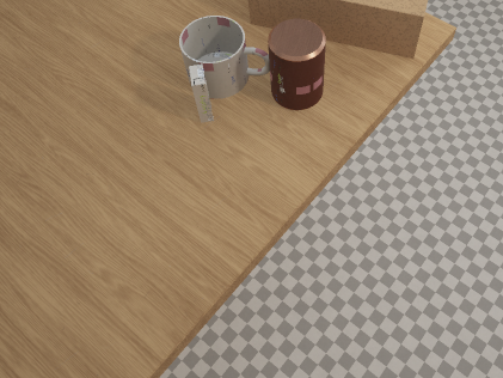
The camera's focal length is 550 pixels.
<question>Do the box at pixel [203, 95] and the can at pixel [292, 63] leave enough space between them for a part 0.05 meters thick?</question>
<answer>Yes</answer>
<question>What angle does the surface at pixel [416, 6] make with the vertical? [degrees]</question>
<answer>90°</answer>
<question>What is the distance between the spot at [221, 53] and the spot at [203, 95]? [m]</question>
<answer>0.13 meters</answer>
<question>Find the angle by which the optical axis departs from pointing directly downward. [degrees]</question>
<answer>29°</answer>
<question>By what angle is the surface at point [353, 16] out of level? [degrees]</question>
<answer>90°</answer>
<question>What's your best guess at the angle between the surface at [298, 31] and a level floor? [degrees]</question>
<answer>0°</answer>
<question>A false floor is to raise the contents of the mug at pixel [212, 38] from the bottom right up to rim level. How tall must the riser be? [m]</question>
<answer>0.07 meters</answer>
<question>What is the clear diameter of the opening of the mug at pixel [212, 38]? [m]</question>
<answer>0.08 meters</answer>
